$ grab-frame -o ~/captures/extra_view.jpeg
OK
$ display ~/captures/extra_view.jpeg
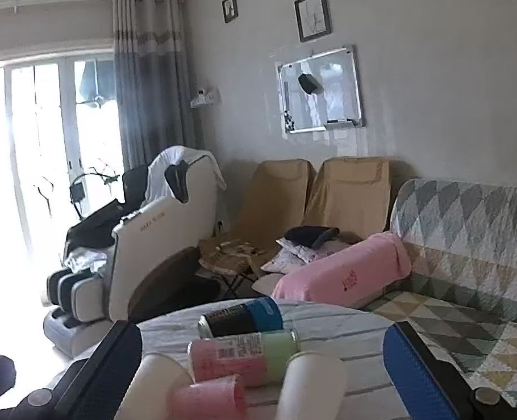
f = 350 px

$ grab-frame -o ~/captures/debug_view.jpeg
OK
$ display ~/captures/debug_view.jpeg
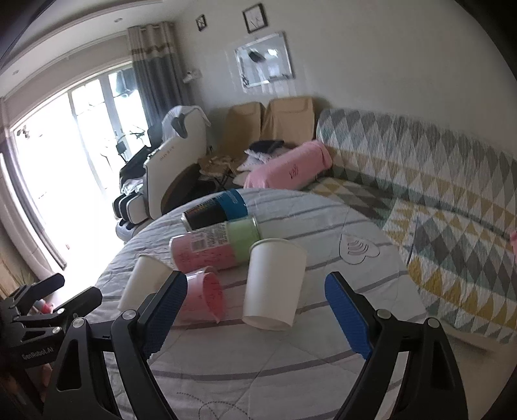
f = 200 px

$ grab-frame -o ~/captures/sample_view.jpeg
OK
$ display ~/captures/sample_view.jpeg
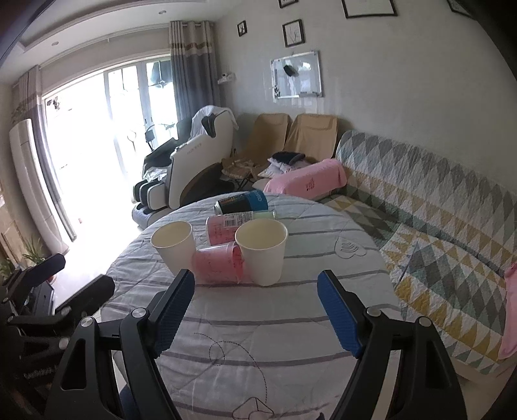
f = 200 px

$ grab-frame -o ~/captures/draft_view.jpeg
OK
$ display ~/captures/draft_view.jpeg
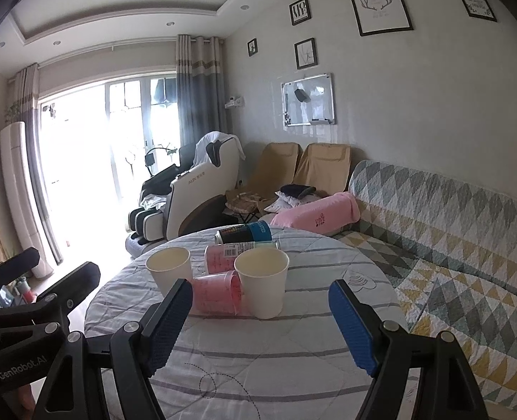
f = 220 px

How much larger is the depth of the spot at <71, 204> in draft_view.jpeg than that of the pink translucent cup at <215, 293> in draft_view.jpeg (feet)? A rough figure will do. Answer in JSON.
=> {"result_ft": 6}
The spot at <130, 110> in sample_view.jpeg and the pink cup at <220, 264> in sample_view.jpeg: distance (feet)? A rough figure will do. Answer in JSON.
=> {"result_ft": 9}
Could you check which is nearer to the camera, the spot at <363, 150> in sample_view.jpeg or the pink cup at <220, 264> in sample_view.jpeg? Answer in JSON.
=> {"result": "pink cup at <220, 264> in sample_view.jpeg"}
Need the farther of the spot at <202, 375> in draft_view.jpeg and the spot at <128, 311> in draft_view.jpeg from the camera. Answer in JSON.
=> {"result": "spot at <128, 311> in draft_view.jpeg"}
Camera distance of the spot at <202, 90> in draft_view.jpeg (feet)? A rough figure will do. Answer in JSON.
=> {"result_ft": 8}
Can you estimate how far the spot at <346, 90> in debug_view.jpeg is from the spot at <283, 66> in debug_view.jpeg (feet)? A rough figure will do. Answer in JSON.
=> {"result_ft": 2}
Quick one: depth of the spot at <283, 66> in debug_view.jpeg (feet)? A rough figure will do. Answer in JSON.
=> {"result_ft": 4}
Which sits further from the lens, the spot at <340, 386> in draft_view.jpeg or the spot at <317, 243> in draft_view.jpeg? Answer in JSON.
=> {"result": "spot at <317, 243> in draft_view.jpeg"}
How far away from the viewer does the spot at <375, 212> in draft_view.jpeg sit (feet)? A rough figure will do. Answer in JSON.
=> {"result_ft": 4}
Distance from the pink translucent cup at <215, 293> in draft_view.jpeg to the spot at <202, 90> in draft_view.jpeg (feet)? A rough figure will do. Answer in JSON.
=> {"result_ft": 9}
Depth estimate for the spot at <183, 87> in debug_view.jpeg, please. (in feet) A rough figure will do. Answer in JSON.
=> {"result_ft": 7}
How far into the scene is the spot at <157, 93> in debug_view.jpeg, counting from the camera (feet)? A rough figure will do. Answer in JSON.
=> {"result_ft": 6}
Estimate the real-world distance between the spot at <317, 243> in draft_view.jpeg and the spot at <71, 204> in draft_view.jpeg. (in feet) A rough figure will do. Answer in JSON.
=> {"result_ft": 9}
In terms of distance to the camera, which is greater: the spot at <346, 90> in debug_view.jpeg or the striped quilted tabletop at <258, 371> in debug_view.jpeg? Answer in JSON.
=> {"result": "spot at <346, 90> in debug_view.jpeg"}
